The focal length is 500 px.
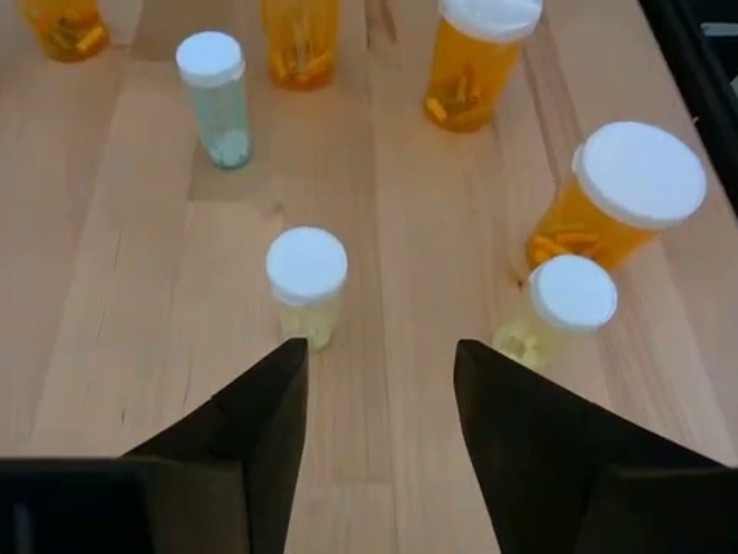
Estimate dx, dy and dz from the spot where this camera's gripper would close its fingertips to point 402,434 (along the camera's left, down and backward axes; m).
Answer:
(-0.010, 0.043, -0.089)

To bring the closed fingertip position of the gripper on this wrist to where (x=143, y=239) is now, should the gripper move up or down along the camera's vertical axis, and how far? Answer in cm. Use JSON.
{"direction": "up", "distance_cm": 3.8}

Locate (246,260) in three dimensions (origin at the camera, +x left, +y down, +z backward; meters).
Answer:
(0.057, -0.007, -0.228)

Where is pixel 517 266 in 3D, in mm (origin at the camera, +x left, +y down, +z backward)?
(-70, -5, -241)

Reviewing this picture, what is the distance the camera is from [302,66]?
266 millimetres

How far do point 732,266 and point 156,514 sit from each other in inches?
11.53

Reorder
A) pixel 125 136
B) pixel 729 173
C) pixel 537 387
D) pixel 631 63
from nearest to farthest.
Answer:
pixel 537 387, pixel 125 136, pixel 729 173, pixel 631 63

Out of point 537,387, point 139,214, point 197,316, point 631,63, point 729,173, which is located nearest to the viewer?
point 537,387

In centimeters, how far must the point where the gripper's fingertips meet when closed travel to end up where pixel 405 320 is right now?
11.3

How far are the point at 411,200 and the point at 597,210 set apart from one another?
0.090 m

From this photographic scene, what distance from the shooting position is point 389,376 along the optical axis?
21.0cm

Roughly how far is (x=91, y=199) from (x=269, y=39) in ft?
0.402

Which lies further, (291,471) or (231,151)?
(231,151)

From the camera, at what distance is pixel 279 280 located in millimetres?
158

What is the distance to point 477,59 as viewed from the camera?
23.5 centimetres

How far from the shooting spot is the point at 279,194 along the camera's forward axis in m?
0.247

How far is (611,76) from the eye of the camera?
311mm

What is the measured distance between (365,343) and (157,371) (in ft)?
0.287

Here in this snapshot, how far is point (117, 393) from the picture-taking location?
0.637ft

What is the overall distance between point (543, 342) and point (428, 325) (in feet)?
0.168

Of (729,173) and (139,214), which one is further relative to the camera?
(729,173)

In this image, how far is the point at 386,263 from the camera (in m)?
0.234

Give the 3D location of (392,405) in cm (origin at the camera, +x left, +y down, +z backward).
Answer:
(-0.9, 5.2, -20.4)

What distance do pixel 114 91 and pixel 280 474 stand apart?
26.5 centimetres

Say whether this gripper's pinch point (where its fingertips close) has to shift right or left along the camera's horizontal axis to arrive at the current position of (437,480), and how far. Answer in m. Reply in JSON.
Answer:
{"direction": "right", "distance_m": 0.023}

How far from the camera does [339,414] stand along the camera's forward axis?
0.200m

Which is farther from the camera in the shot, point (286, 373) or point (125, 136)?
point (125, 136)
